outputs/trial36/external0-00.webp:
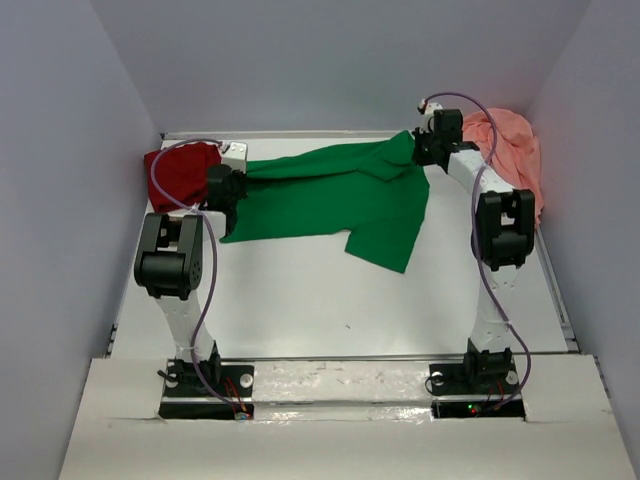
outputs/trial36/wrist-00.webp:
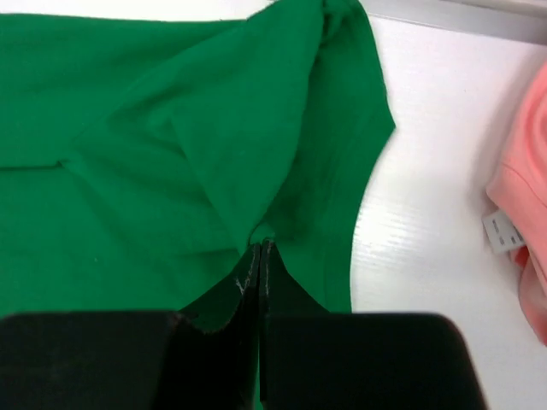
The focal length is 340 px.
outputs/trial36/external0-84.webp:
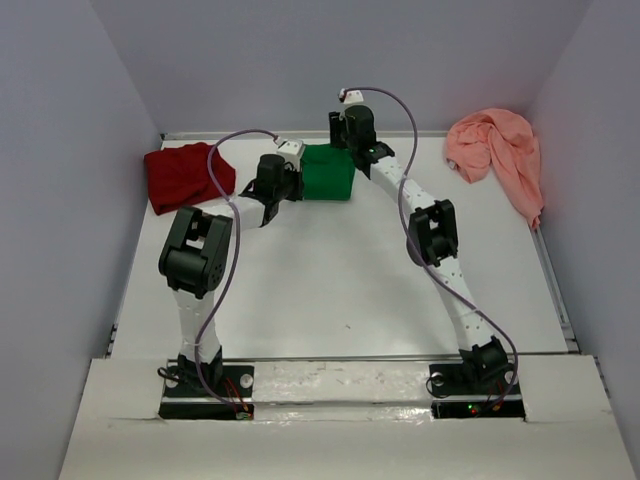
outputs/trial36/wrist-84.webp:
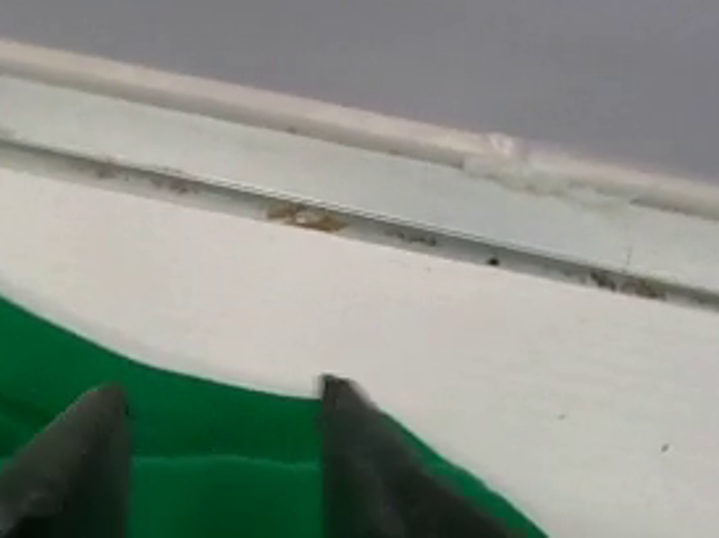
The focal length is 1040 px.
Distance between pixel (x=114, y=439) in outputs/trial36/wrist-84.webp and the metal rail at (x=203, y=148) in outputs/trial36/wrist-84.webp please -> 6.5 inches.
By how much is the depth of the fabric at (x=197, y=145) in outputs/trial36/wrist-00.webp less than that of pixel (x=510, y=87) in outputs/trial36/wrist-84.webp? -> 2.1 inches.
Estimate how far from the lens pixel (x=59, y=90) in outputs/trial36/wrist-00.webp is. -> 9.5 inches.
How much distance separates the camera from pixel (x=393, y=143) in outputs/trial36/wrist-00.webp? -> 9.0 inches.
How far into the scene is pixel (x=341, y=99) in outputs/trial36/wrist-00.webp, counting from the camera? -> 8.9 inches.
